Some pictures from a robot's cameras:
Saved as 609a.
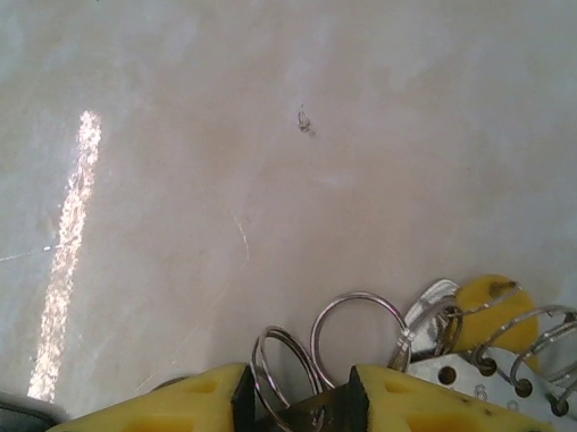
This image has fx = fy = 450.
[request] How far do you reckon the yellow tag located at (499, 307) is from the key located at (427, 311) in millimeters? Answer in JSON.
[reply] {"answer_mm": 17}
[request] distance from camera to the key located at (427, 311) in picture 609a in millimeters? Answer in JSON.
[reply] {"answer_mm": 107}
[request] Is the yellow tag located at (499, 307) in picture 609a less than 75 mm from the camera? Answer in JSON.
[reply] {"answer": false}
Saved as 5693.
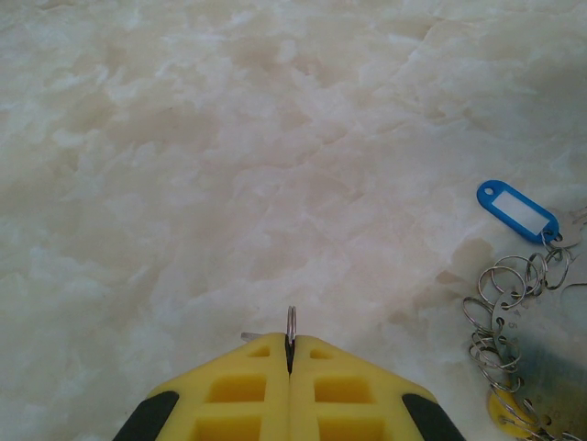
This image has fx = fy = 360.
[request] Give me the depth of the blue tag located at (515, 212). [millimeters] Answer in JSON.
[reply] {"answer_mm": 213}
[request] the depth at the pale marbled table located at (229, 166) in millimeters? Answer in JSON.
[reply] {"answer_mm": 239}
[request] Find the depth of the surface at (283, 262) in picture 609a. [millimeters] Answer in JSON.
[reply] {"answer_mm": 107}
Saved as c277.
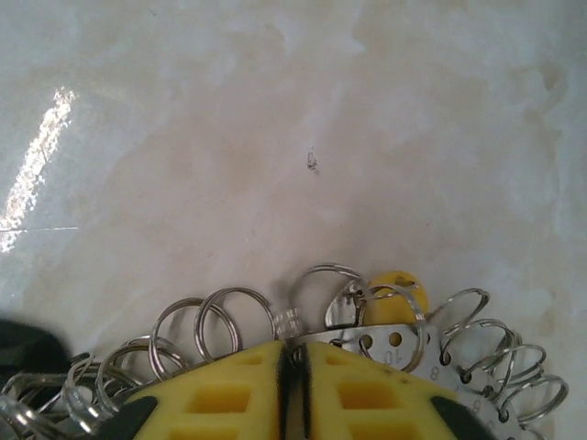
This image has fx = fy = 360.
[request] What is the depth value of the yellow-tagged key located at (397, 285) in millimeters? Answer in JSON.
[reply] {"answer_mm": 107}
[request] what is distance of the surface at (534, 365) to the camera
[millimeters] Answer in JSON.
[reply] {"answer_mm": 123}
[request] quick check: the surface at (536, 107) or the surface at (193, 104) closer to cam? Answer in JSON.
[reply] {"answer": "surface at (193, 104)"}
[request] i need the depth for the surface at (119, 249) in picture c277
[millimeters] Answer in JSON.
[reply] {"answer_mm": 93}
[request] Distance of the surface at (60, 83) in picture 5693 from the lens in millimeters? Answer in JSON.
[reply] {"answer_mm": 277}
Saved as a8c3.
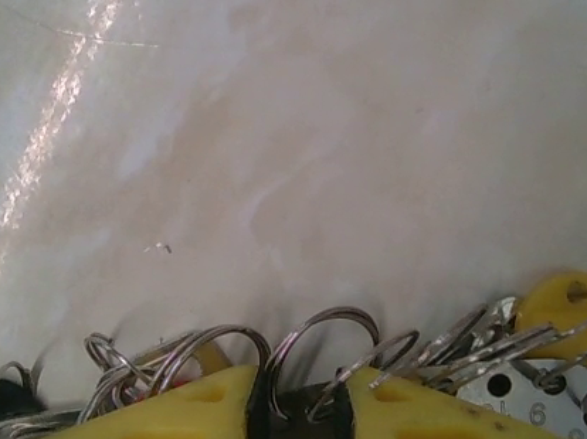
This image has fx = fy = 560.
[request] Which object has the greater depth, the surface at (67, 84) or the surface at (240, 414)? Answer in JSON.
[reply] {"answer": "surface at (67, 84)"}
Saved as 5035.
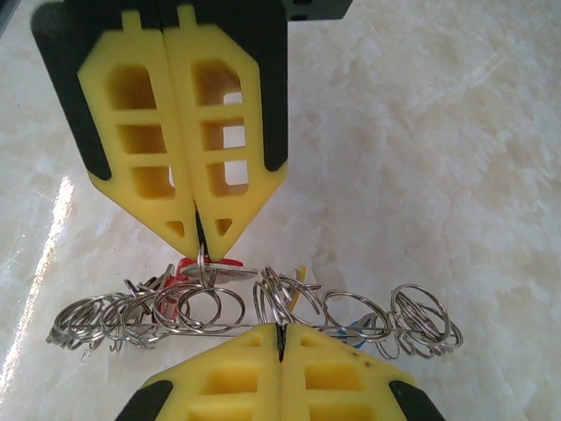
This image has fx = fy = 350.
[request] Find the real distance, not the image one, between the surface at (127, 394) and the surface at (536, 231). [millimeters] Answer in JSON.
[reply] {"answer_mm": 381}
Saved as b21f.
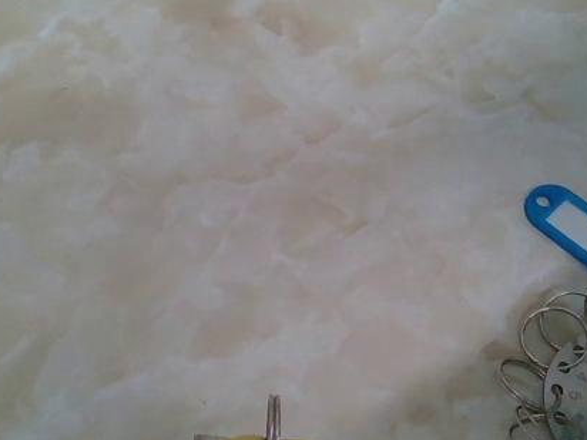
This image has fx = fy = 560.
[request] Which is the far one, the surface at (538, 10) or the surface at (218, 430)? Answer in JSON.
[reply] {"answer": "surface at (538, 10)"}
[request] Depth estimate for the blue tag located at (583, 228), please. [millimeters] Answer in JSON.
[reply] {"answer_mm": 225}
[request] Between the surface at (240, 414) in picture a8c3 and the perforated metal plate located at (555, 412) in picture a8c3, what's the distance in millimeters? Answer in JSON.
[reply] {"answer_mm": 58}
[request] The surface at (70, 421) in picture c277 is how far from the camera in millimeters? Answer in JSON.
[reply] {"answer_mm": 82}
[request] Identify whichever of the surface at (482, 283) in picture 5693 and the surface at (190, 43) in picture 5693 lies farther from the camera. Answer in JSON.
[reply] {"answer": "surface at (190, 43) in picture 5693"}
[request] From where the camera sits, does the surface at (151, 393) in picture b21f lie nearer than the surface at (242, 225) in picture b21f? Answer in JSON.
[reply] {"answer": true}
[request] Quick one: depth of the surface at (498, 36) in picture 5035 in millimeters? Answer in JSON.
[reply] {"answer_mm": 458}
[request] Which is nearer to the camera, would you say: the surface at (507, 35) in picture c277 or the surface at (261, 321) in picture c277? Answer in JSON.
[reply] {"answer": "surface at (261, 321) in picture c277"}
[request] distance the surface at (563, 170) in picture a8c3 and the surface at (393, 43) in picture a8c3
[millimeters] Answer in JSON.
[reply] {"answer_mm": 40}
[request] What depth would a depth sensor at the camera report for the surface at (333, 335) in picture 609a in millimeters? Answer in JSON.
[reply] {"answer_mm": 105}
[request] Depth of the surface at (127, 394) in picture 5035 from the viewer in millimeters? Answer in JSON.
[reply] {"answer_mm": 203}
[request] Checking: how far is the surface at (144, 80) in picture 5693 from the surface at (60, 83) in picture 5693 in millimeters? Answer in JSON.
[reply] {"answer_mm": 67}
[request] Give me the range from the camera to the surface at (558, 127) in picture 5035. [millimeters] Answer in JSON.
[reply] {"answer_mm": 414}
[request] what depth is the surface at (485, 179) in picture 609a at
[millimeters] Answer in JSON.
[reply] {"answer_mm": 113}
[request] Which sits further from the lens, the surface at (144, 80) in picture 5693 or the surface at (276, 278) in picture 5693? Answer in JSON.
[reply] {"answer": "surface at (144, 80) in picture 5693"}
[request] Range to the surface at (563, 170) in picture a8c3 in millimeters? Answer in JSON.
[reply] {"answer_mm": 103}
